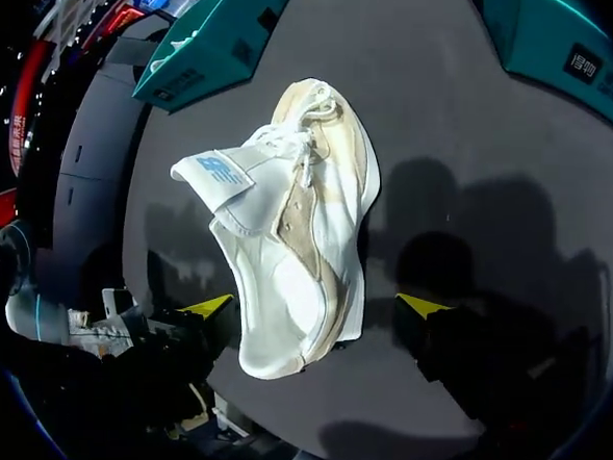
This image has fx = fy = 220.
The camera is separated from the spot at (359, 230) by 22.0 cm.
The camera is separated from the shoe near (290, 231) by 13.3 cm.
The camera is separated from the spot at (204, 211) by 35.0 cm.
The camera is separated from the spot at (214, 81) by 33.2 cm.
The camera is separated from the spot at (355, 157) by 17.9 cm.
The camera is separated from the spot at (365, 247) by 21.6 cm.
